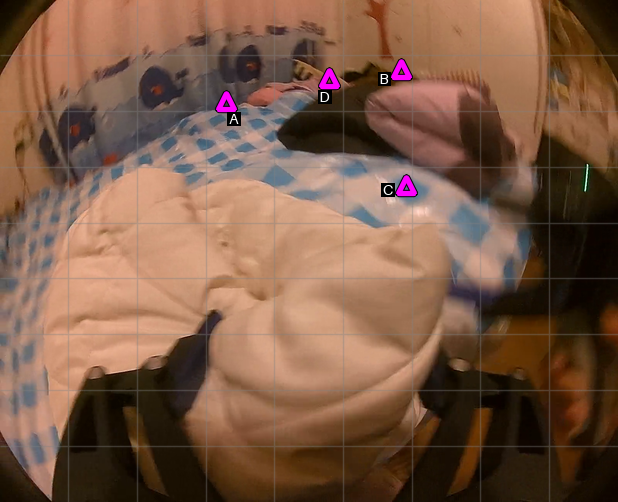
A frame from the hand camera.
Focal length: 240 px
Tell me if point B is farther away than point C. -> Yes.
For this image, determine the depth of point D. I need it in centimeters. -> 88.8
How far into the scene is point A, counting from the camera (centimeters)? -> 91.7
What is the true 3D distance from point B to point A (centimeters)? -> 104.3
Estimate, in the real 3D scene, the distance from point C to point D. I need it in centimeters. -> 89.2
